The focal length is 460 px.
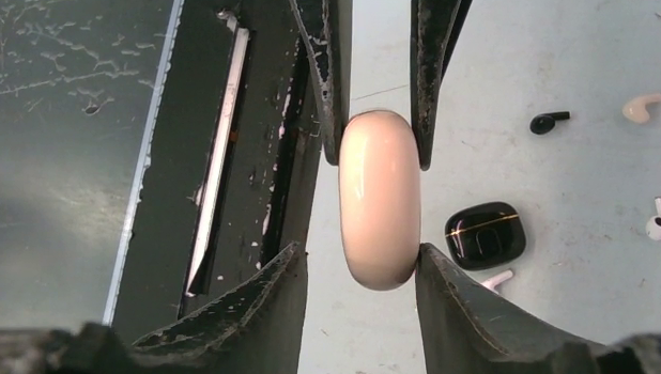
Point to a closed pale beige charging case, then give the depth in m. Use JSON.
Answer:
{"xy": [380, 199], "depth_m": 0.122}

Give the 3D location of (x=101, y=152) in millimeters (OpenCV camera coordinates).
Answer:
(-204, -31, 424)

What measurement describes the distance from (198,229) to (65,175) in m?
0.144

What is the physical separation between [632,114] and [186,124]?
352mm

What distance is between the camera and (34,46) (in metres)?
0.469

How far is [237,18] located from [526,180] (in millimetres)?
282

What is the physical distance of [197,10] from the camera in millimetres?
429

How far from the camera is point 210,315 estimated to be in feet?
0.296

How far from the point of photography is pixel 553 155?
33.1 centimetres

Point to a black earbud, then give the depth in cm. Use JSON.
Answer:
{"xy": [548, 121], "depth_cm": 32.8}

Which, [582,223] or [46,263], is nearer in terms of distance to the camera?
[582,223]

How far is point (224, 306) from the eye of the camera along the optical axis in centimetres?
9.5

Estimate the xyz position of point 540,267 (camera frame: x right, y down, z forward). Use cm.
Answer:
(15.0, 5.8, 31.8)

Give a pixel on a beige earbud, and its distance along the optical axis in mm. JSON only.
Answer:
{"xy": [643, 106], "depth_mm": 314}

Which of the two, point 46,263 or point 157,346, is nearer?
point 157,346

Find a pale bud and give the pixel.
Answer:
(494, 279)

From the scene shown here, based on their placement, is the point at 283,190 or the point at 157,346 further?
the point at 283,190

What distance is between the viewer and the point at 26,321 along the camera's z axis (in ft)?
1.338

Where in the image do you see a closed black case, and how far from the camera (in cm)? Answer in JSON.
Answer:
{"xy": [482, 233], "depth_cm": 31.0}

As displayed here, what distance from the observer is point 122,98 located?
1.411 ft

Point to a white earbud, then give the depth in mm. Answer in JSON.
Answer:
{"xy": [659, 219], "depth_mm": 296}

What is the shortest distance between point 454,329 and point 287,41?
1.184 feet

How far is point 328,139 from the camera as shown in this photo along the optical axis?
0.143 m
